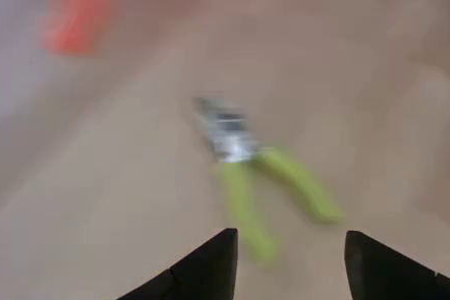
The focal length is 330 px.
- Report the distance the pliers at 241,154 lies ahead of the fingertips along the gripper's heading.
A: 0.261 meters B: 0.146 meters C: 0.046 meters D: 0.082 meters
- B: 0.146 meters
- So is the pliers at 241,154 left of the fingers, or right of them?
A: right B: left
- B: left
